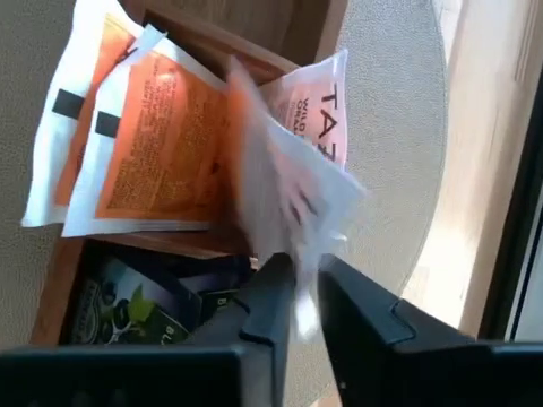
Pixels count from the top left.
Distance of the point at (x=275, y=352) from the lens?
61 millimetres
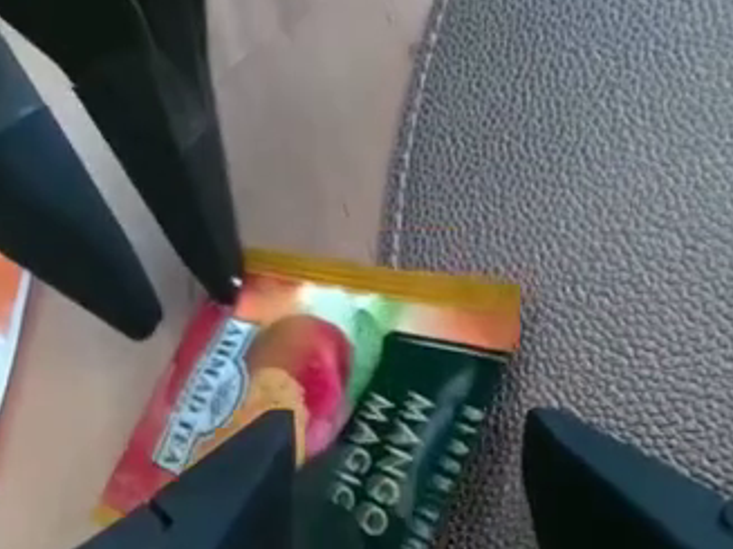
Distance of the point at (x=137, y=408) from the lens?
160 millimetres
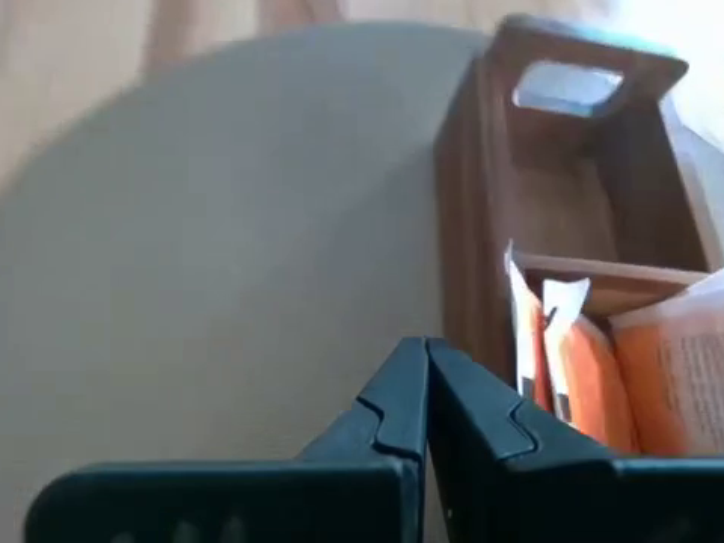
Distance of the point at (x=604, y=131) from the lens?
200 millimetres
